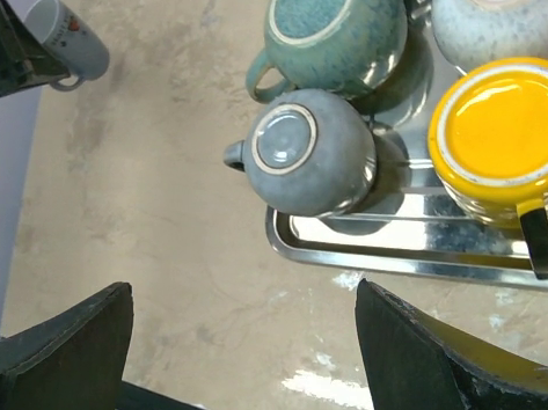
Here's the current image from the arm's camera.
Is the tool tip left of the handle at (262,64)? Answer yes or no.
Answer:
Yes.
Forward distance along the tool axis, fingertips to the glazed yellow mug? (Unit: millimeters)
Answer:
About 118 millimetres.
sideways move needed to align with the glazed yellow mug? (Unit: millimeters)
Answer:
144 millimetres to the right.
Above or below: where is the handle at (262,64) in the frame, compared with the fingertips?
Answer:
Above.
